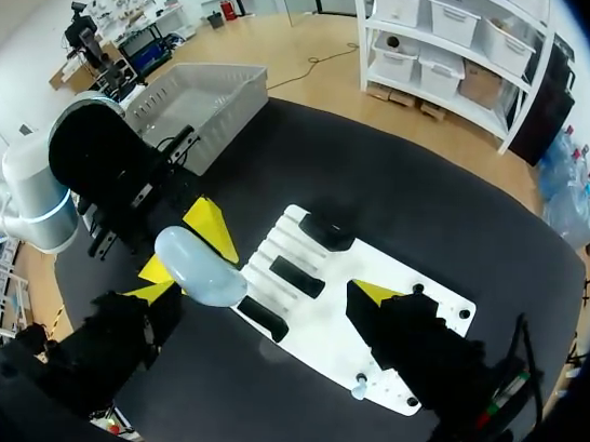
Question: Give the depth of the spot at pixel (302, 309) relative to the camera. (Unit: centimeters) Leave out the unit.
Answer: 25.3

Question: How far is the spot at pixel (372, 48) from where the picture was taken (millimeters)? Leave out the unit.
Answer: 1068

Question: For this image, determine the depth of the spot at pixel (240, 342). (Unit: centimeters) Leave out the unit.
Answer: 25.0

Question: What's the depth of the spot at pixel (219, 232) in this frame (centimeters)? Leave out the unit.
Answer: 12.6

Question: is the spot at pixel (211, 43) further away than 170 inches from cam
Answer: nope

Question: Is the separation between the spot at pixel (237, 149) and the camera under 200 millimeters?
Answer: nope

